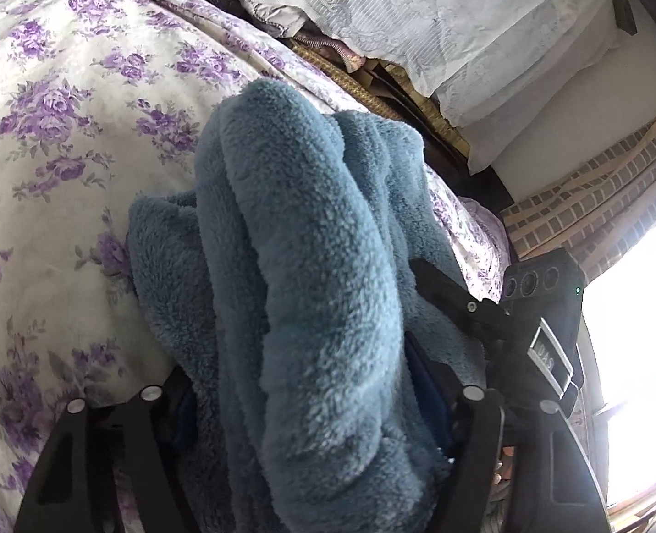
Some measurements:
Give the depth of the thick folded blue fleece garment near (x=298, y=250) relative to the camera. Roughly is fine. Spell it out. Not visible? Then just say 'null'.
sixty-seven millimetres

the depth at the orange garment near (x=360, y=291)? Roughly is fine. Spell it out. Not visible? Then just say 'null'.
null

